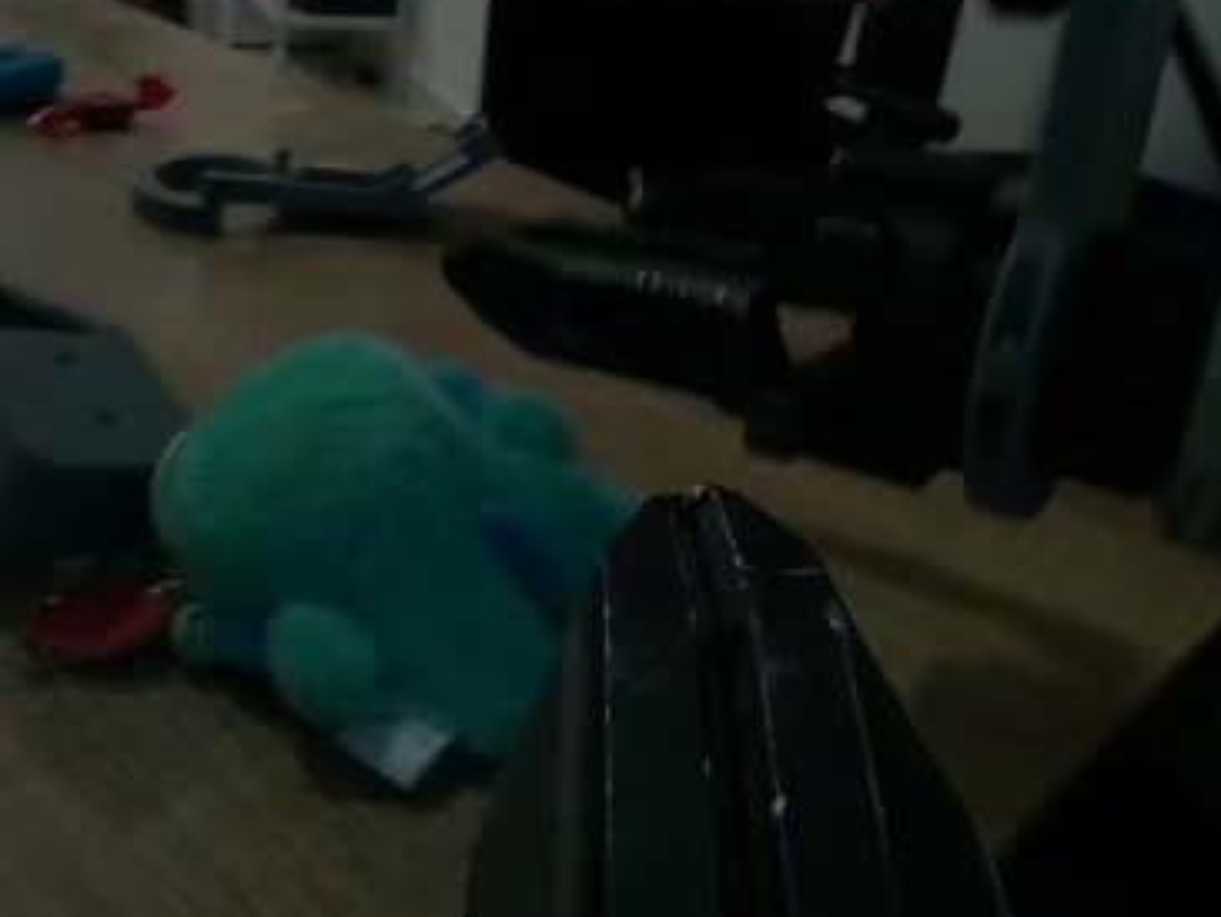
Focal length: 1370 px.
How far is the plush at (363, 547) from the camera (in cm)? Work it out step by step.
Actual size ≈ 8.4 cm
Endpoints: (288, 701), (453, 365)
Size in the image = sqrt((453 - 288)^2 + (701 - 365)^2) = 374 px
Distance from the camera = focal length * actual size / size in the image = 1370 * 8.4 / 374 = 30.8 cm
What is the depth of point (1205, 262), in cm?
22.1
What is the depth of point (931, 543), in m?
0.37
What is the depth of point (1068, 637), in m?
0.33
